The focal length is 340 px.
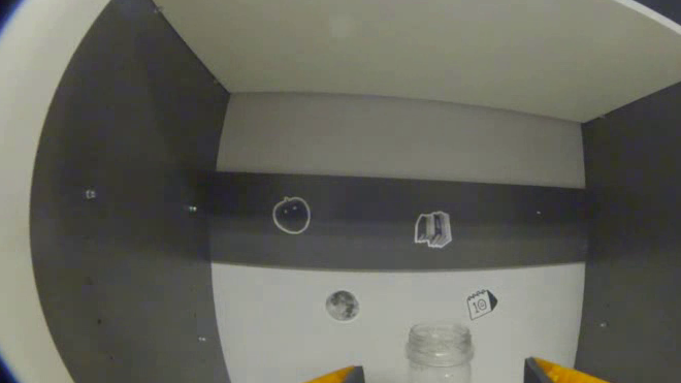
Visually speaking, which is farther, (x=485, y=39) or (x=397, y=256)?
(x=397, y=256)

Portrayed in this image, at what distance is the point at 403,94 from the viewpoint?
1.267ft

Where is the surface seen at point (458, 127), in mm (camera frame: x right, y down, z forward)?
(148, -95, 395)

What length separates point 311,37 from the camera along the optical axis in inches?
10.75

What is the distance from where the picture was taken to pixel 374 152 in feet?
1.30

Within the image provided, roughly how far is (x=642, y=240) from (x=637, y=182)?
0.268 feet

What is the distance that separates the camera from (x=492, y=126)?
0.39 m

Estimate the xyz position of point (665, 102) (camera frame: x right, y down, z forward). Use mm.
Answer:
(342, -120, 217)

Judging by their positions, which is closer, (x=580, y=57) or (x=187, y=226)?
(x=580, y=57)

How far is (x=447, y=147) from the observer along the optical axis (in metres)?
0.39

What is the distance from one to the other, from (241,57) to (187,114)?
85 millimetres

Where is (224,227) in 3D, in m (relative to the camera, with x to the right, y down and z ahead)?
(-0.148, 0.048, 0.395)

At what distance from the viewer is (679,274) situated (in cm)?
19.0

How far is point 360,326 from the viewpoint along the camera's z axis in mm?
375

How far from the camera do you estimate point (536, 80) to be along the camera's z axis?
29.2 cm

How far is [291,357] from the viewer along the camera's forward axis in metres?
0.37

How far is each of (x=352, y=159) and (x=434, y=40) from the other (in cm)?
18.9

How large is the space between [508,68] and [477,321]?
0.35 metres

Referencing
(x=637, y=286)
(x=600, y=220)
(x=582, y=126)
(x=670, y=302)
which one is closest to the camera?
(x=670, y=302)

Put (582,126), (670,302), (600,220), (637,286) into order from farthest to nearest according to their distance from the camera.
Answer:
(582,126) → (600,220) → (637,286) → (670,302)

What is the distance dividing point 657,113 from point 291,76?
427mm

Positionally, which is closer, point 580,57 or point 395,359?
point 580,57

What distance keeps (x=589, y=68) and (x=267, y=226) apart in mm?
409
